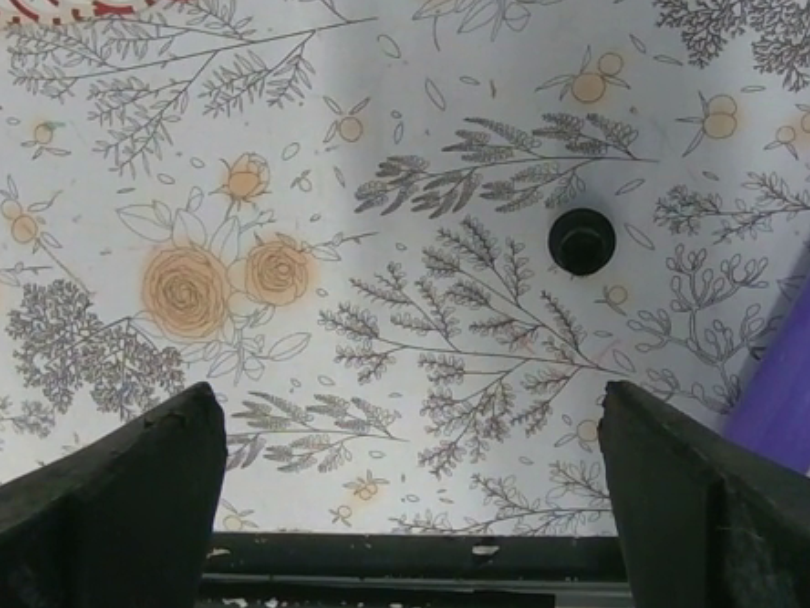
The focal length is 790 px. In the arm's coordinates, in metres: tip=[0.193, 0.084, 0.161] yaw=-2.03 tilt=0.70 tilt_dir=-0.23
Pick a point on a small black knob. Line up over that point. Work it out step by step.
Small black knob: at (582, 241)
Where the gripper would land: (498, 269)
Error right in the image ≈ 0.032 m
Error up in the image ≈ 0.012 m
Image right, in the arm's axes = (cos(yaw), sin(yaw)) = (cos(-2.03), sin(-2.03)) = (-0.443, -0.896)
Image up, in the arm's axes = (-sin(yaw), cos(yaw)) = (0.896, -0.443)
Move = error right * image right + error up * image up = 0.032 * (-0.443, -0.896) + 0.012 * (0.896, -0.443) = (-0.003, -0.034) m
New position = tip + move = (0.193, 0.084) + (-0.003, -0.034) = (0.190, 0.050) m
Distance to move = sqrt((-0.003)^2 + (-0.034)^2) = 0.034 m
Lined up before the move (within 0.02 m)? 0.034 >= 0.02, so no
